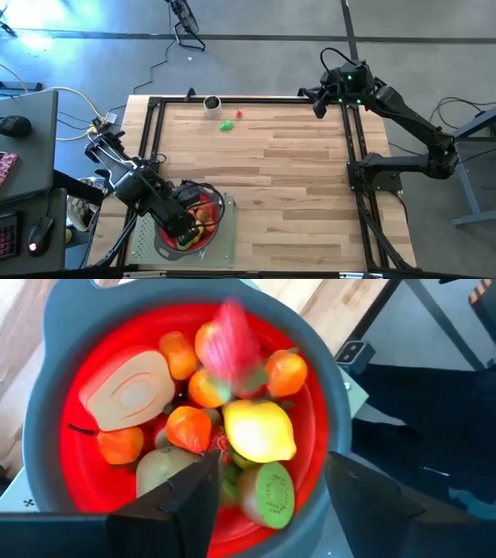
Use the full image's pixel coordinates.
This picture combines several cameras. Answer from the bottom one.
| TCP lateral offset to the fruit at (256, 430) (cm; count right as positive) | -0.6 |
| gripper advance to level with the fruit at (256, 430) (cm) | 5.7 |
